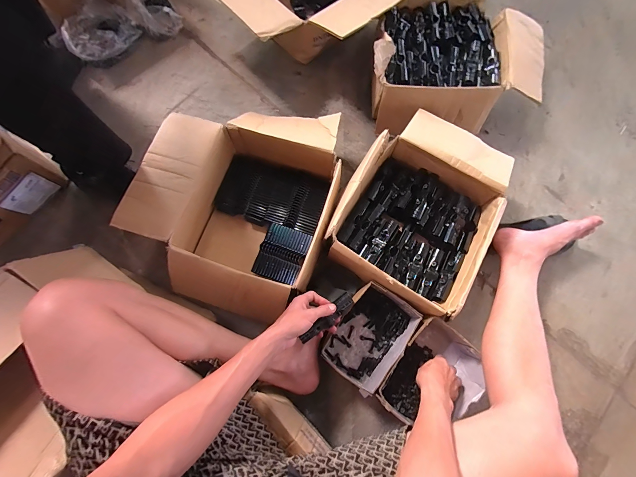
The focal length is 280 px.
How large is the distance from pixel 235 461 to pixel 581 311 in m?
0.82

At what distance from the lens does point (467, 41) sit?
770 mm

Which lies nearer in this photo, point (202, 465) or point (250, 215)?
point (202, 465)

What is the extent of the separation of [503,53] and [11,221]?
1292mm

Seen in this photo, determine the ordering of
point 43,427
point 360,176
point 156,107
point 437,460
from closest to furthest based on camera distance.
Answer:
point 437,460 → point 43,427 → point 360,176 → point 156,107

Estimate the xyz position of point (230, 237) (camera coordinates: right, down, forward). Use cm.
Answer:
(-22.7, -0.2, 73.5)

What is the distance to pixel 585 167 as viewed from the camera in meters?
0.80

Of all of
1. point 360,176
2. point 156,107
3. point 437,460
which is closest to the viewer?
point 437,460

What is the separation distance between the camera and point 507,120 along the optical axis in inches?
32.94

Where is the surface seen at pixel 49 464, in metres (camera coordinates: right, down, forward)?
(-0.386, 0.325, 0.410)

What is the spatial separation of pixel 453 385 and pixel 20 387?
722 mm

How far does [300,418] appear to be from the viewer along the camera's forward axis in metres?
0.56

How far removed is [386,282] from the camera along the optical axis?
0.59 metres

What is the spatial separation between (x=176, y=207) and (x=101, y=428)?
39.3 cm

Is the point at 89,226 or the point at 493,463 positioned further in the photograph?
the point at 89,226

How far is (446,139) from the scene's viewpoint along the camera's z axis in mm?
682

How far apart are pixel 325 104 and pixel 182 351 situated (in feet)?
2.43

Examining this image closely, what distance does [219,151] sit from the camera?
0.67 m

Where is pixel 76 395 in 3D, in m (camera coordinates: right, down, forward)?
(-0.303, 0.197, 0.357)

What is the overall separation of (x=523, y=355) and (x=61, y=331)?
0.73m

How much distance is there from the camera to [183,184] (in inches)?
23.98

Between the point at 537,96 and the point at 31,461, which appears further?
the point at 537,96

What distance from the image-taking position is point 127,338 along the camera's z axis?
39.9cm
